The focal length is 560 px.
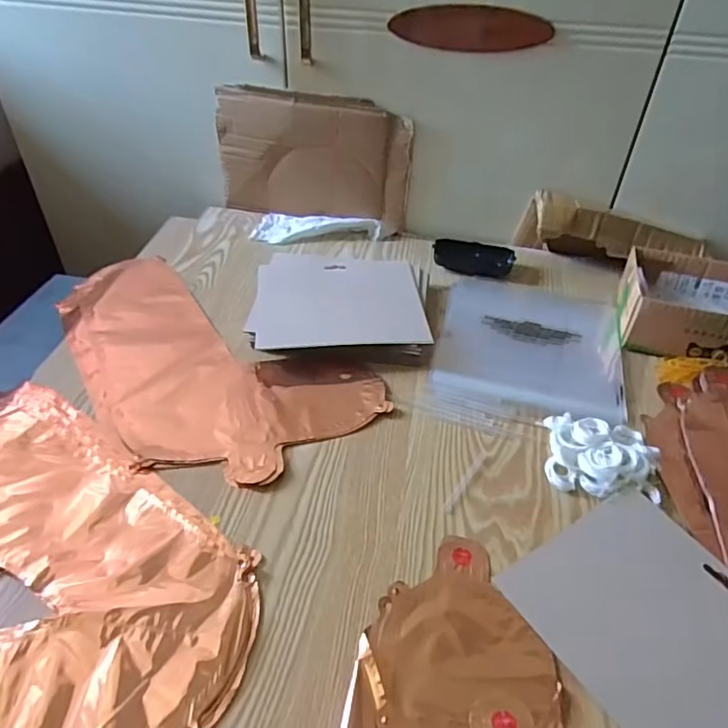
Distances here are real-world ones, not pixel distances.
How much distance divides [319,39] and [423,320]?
1.269 feet

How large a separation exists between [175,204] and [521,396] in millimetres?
888

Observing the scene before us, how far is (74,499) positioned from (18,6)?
803 mm

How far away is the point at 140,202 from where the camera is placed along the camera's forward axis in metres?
1.15

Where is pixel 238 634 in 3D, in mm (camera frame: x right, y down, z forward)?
(-90, 192, 396)

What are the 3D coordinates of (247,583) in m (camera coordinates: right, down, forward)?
(-0.088, 0.167, 0.422)

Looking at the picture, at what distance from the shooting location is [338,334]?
646mm

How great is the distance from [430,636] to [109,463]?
316 millimetres

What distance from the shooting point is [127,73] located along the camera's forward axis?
3.240 feet

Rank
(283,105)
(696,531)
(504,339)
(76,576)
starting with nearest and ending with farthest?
(76,576) → (696,531) → (504,339) → (283,105)

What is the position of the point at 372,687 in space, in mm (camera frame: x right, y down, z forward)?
(6, 214, 368)

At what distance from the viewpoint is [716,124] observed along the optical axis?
747 millimetres

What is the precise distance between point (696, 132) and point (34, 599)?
3.002 feet

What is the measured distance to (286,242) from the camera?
32.65 inches

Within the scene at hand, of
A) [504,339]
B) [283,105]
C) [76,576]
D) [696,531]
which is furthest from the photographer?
[283,105]

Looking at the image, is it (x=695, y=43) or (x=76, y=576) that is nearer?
(x=76, y=576)

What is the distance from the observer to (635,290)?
646 millimetres

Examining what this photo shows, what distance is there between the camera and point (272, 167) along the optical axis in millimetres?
842

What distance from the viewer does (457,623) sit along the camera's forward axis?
0.41m

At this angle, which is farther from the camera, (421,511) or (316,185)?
(316,185)

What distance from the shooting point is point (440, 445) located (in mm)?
539

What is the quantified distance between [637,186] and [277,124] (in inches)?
20.51

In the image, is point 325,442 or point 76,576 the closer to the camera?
point 76,576
